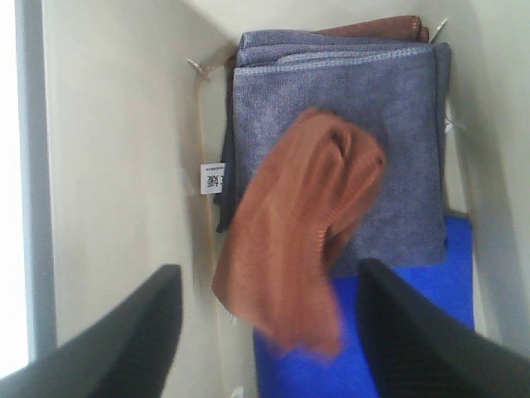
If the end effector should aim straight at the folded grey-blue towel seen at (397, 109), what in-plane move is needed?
right: 101mm, up: 15mm
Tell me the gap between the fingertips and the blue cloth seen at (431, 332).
approximately 51mm
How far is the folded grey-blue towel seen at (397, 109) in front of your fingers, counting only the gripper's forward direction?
approximately 200mm
